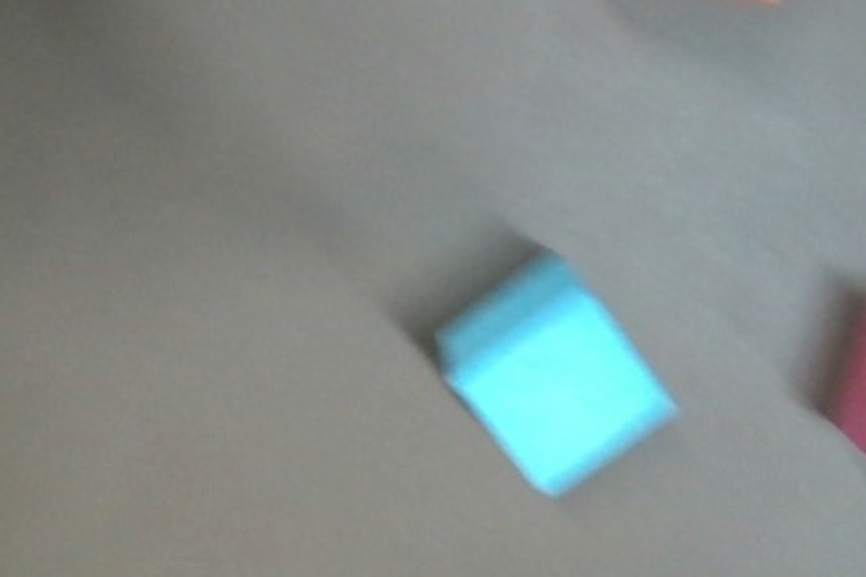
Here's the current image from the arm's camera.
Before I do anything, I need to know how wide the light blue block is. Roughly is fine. 63 mm
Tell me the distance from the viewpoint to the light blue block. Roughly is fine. 386 mm
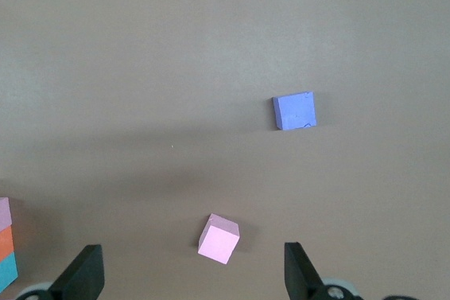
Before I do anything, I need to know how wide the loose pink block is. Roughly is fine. 67 mm
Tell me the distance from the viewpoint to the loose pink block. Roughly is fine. 569 mm
